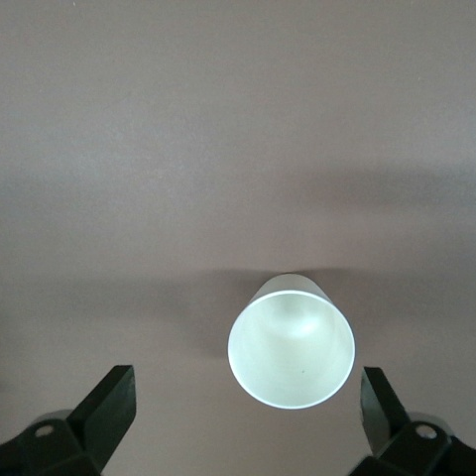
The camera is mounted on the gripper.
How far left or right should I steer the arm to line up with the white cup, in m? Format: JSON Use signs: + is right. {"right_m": 0.026}
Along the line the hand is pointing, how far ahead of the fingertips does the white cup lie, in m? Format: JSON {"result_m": 0.144}
